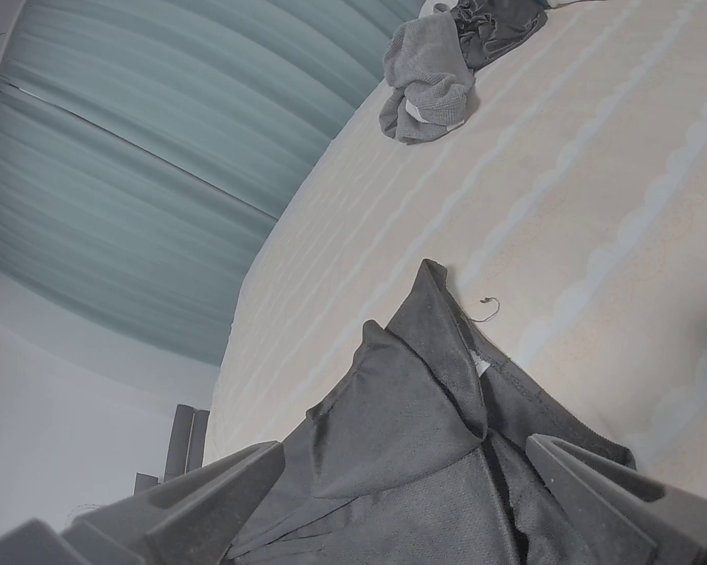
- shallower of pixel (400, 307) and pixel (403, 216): Pixel (400, 307).
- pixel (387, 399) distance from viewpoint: 0.188 m.
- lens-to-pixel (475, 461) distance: 0.110 m.
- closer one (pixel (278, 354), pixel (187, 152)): Pixel (278, 354).
